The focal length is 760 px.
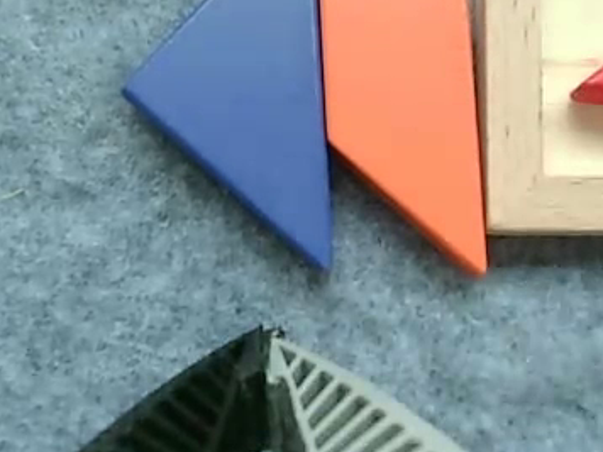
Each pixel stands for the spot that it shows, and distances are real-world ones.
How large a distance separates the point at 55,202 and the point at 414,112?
0.213 feet

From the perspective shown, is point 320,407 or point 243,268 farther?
point 243,268

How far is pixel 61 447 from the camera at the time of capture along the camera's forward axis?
0.133m

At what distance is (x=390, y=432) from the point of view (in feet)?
0.321

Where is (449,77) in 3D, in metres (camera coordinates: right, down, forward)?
(0.025, -0.025, 0.128)

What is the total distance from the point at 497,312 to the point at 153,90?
0.069 m

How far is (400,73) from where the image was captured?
0.128 meters

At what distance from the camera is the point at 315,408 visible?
0.104 m

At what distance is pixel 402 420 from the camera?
10.0cm

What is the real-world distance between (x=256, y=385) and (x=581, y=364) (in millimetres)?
56

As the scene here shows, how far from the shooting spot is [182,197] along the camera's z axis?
136 mm

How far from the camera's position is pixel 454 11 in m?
0.129

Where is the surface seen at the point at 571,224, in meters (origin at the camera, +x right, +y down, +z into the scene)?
(0.045, 0.000, 0.127)

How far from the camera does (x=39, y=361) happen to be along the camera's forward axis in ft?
0.440

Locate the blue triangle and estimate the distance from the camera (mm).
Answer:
(251, 114), 127 mm

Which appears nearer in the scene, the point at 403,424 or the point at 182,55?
the point at 403,424

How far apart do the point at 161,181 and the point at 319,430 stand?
0.057m
